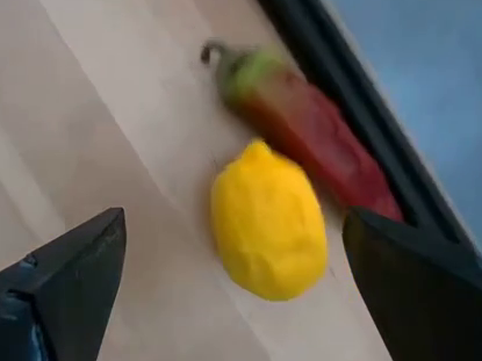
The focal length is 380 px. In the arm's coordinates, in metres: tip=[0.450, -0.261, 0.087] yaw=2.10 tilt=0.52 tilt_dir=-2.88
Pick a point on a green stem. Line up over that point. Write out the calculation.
Green stem: pixel (251, 72)
Spot straight below the gripper: (192, 223)
Offset right in the image ≈ 0.022 m
Offset up in the image ≈ 0.067 m
Image right, in the arm's axes = (cos(yaw), sin(yaw)) = (cos(2.10), sin(2.10)) = (-0.505, 0.863)
Image up, in the arm's axes = (-sin(yaw), cos(yaw)) = (-0.863, -0.505)
Move = offset right · image right + offset up · image up = 0.022 · (-0.505, 0.863) + 0.067 · (-0.863, -0.505) = (-0.069, -0.015) m
Goal = tip + move = (0.450, -0.261) + (-0.069, -0.015) = (0.381, -0.276) m
Length of the move = √((-0.069)² + (-0.015)²) = 0.071 m
Lined up before moving (within 0.02 m)? 0.071 ≥ 0.02, so no
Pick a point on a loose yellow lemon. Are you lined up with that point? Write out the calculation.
Loose yellow lemon: pixel (267, 224)
Spot straight below the gripper: (192, 223)
Offset right in the image ≈ 0.024 m
Offset up in the image ≈ 0.000 m
Image right, in the arm's axes = (cos(yaw), sin(yaw)) = (cos(2.10), sin(2.10)) = (-0.505, 0.863)
Image up, in the arm's axes = (-sin(yaw), cos(yaw)) = (-0.863, -0.505)
Move = offset right · image right + offset up · image up = 0.024 · (-0.505, 0.863) + 0.000 · (-0.863, -0.505) = (-0.012, 0.021) m
Goal = tip + move = (0.450, -0.261) + (-0.012, 0.021) = (0.438, -0.240) m
Length of the move = √((-0.012)² + 0.021²) = 0.024 m
Lined up (within 0.02 m)? 0.024 ≥ 0.02, so no
